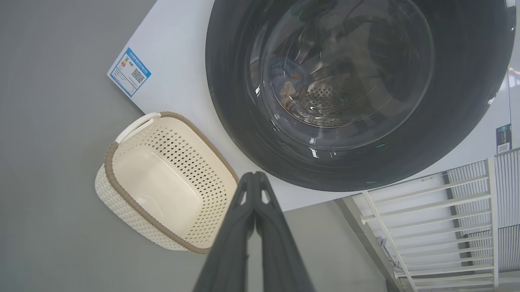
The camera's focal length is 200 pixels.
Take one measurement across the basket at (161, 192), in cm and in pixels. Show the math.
Actual size ≈ 24.0 cm
Endpoints: (141, 234), (195, 127)
Apparent size = sqrt((195 - 141)^2 + (234 - 127)^2) = 120 px
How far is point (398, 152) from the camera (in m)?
0.366
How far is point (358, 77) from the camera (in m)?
0.360
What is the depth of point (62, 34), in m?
0.430
